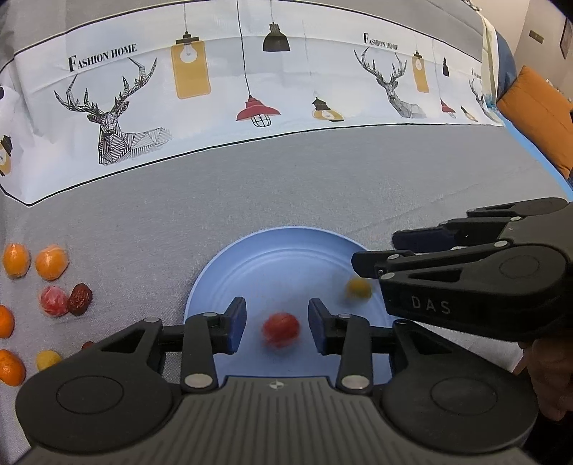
* **distance camera to point (423,214):** 0.338 m
* **point (324,76) distance from lens:** 0.472 m
* **point (305,278) z distance from camera:** 0.252 m
